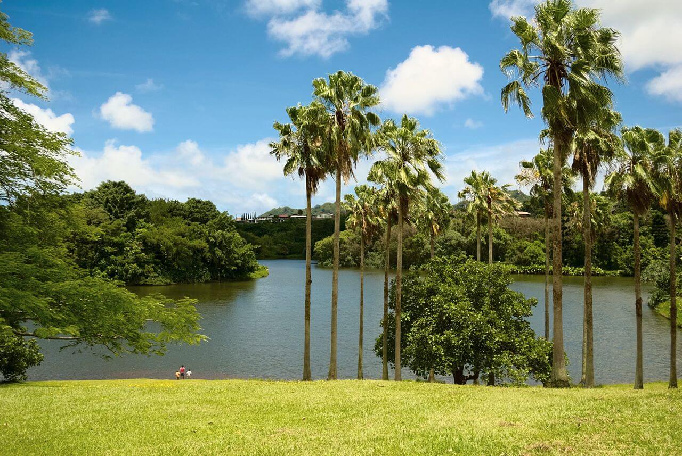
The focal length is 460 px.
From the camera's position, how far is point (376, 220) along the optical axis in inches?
1197

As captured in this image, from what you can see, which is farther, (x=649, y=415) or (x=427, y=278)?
(x=427, y=278)

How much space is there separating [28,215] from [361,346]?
58.3 feet

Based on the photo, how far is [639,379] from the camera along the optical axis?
20.9 meters

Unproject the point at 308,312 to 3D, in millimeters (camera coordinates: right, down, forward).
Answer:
(-1672, 4296, 23688)

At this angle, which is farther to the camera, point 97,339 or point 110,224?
point 110,224

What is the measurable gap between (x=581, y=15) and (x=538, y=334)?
28.1 meters

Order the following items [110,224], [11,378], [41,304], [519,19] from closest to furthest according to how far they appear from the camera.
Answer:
1. [41,304]
2. [519,19]
3. [11,378]
4. [110,224]

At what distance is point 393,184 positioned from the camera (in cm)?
2345

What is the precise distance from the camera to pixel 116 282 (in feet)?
64.7

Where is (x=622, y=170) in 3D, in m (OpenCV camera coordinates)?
(12.41, -2.54, 20.45)

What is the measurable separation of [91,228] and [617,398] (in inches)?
802

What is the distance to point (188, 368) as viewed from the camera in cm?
3200

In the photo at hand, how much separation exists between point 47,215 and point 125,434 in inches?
441

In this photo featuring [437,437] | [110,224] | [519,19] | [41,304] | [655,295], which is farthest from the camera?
[110,224]

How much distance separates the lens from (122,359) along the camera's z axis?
33750 mm

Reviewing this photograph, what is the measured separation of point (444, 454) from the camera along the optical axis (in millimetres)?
8453

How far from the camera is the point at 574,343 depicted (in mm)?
36344

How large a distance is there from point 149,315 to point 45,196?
19.6 feet

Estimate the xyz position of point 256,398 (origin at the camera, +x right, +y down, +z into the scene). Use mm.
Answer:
(-2730, 5478, 14914)

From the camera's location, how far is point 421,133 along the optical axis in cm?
2264

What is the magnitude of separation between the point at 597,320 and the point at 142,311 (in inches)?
1661
